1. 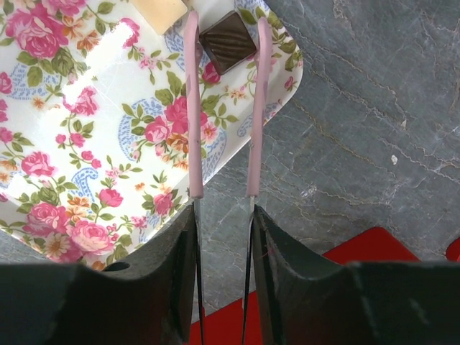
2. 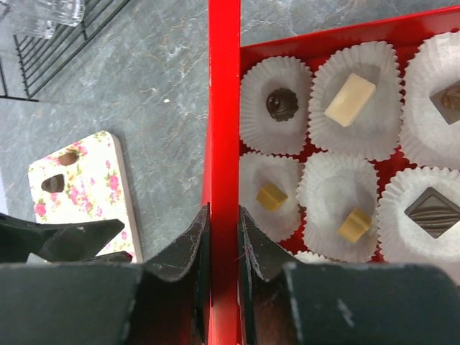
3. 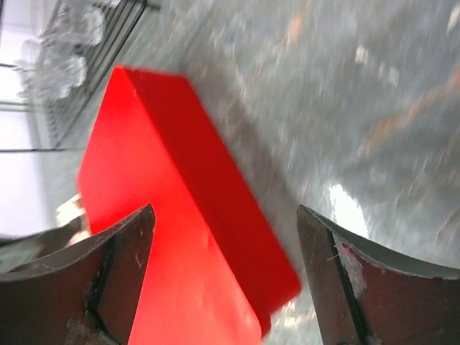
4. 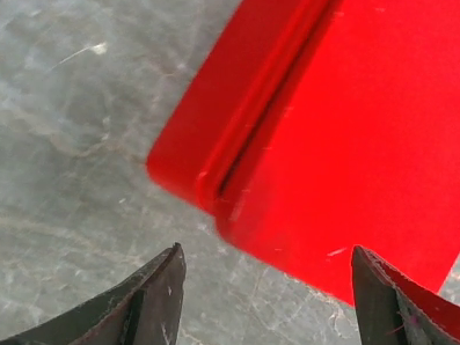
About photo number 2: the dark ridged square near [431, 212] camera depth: 195 millimetres
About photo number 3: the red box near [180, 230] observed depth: 209 millimetres
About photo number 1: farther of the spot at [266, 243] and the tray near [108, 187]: the tray near [108, 187]
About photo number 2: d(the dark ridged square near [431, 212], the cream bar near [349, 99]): 99 millimetres
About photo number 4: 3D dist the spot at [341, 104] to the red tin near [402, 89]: 44 millimetres
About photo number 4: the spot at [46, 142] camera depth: 208 millimetres
